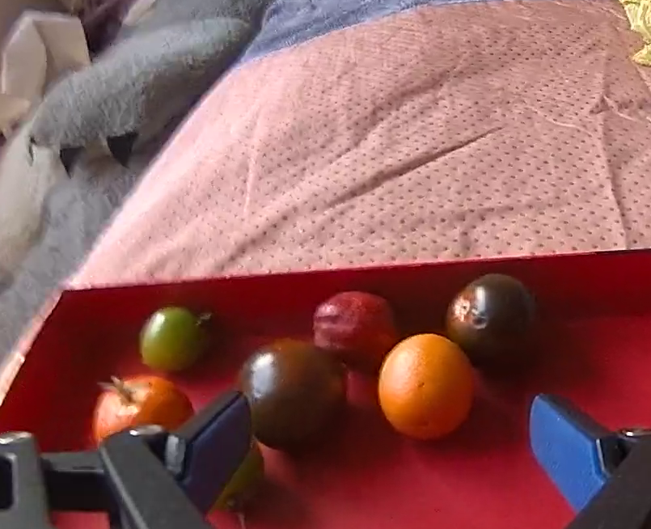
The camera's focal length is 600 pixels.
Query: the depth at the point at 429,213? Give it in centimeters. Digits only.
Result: 29.7
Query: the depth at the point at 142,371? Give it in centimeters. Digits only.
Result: 25.8
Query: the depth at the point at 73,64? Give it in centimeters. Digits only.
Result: 103.3
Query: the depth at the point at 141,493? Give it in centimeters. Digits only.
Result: 8.0
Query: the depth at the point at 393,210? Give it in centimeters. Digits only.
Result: 30.2
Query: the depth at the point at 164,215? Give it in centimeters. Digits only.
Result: 33.9
